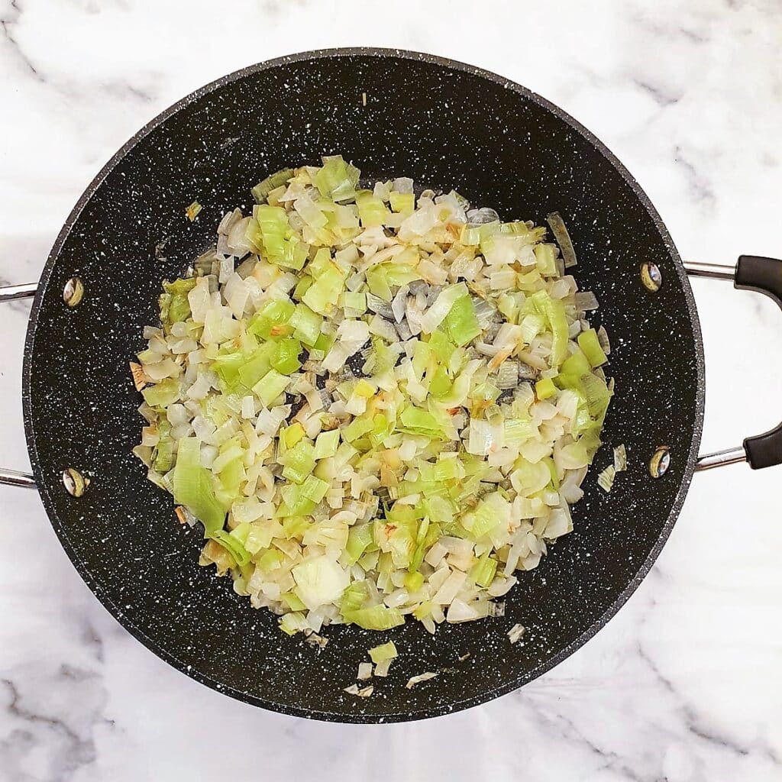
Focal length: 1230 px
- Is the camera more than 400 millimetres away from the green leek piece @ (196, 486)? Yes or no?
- Yes
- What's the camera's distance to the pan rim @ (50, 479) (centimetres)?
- 50.7 centimetres
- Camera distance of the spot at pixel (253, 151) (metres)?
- 0.558 metres
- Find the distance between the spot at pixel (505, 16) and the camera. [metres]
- 0.571 metres
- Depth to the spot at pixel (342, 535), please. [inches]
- 21.1 inches
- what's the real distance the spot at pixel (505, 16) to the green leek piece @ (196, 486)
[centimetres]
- 25.9 centimetres
